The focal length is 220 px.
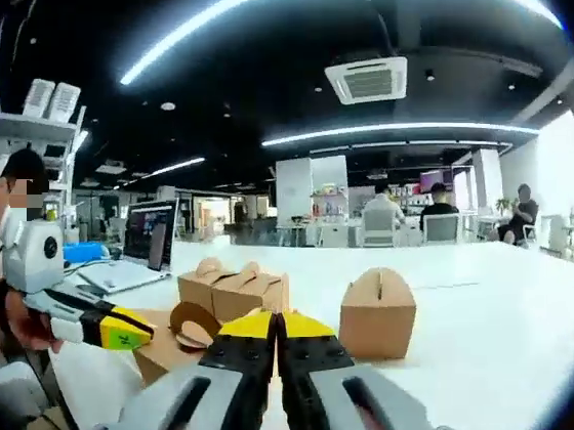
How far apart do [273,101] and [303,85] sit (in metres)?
0.596

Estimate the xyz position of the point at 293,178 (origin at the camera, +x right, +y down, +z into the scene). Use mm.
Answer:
(168, -899, 5301)

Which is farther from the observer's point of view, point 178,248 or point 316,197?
point 316,197

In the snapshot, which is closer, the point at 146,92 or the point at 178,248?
the point at 178,248

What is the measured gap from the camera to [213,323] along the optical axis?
15.9cm

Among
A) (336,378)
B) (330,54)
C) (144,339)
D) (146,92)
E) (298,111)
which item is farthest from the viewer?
(298,111)

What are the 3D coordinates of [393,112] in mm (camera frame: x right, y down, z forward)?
(1761, -1670, 2950)

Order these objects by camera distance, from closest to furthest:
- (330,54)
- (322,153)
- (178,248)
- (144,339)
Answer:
1. (144,339)
2. (178,248)
3. (330,54)
4. (322,153)

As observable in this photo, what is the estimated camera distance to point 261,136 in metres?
4.084

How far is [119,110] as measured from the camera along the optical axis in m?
2.350

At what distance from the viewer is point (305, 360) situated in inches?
2.59

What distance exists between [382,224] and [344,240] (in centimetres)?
72.4

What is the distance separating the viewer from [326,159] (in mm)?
4274

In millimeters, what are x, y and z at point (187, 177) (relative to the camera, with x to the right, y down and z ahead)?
(-2655, -995, 5272)

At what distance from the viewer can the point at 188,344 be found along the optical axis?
0.480 feet

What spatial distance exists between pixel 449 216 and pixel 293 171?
3.990 m

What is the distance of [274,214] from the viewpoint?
214.33 inches

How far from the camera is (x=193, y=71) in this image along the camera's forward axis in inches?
77.70

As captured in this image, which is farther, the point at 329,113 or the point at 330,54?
the point at 329,113

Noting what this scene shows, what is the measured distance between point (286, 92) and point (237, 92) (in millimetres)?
678

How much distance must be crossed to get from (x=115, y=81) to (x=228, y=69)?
154.5 cm

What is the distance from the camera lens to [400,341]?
8.29 inches

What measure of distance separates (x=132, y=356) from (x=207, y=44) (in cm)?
245.7
